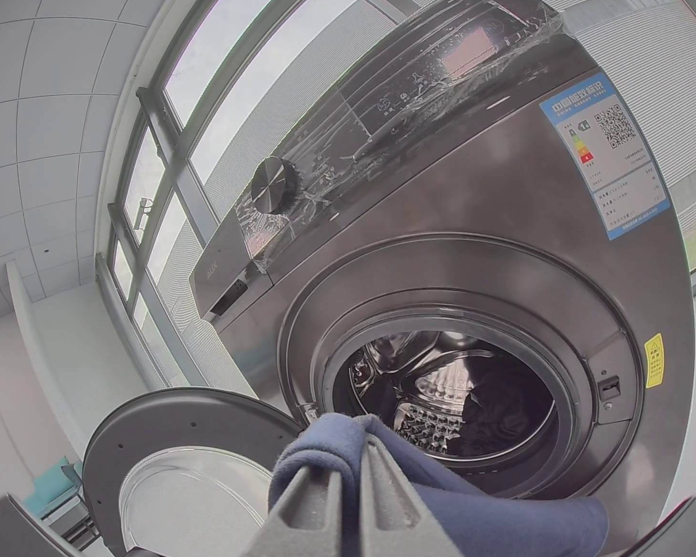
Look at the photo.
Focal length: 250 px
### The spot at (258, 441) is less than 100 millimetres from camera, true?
No.

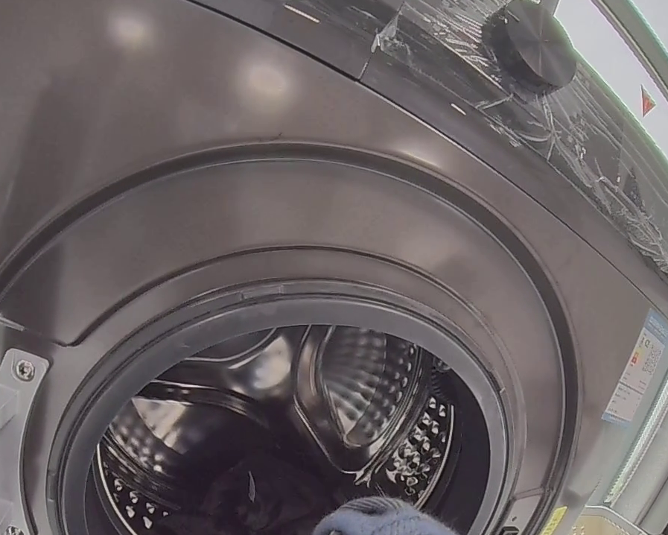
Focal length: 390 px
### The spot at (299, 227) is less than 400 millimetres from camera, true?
Yes.

